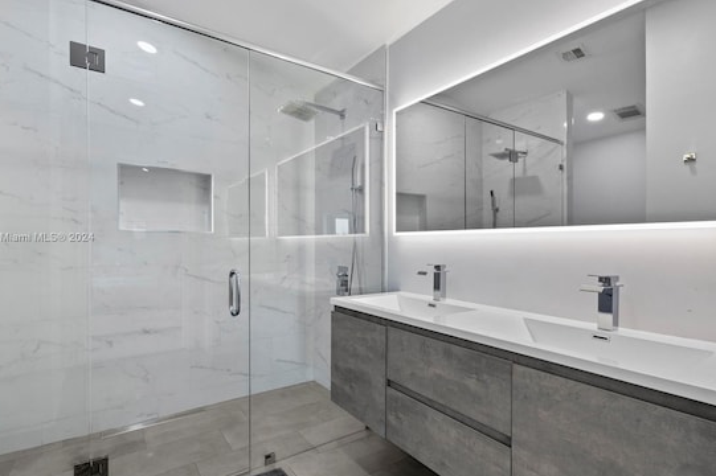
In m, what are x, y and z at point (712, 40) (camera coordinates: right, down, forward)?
(1.12, -0.63, 1.18)

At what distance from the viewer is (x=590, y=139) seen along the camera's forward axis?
1.48 metres

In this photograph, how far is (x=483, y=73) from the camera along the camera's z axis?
1.89 m

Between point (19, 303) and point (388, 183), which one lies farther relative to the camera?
point (388, 183)

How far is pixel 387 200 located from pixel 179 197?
1.32 m

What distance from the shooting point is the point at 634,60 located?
4.46ft

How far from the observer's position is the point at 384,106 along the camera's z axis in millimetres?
2524

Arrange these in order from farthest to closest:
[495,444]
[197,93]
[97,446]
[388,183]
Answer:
[388,183], [197,93], [97,446], [495,444]

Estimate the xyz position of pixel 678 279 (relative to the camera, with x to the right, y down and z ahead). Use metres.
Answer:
(1.09, 0.14, 1.26)

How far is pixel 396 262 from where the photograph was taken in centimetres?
243

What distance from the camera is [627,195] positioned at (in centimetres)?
138

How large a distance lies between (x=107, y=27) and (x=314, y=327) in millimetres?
1892

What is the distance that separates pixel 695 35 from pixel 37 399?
3.20 m

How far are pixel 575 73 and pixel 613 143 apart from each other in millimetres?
360

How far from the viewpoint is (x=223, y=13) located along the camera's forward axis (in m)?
2.22

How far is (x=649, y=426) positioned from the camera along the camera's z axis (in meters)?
0.84

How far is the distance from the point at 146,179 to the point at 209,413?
4.45 ft

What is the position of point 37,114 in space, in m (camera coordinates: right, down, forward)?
(-1.59, -0.61, 1.74)

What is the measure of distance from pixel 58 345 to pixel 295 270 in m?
1.27

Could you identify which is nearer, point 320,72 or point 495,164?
point 495,164

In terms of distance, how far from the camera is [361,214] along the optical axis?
245 cm

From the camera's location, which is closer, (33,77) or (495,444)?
(495,444)

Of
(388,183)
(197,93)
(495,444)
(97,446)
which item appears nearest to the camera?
(495,444)
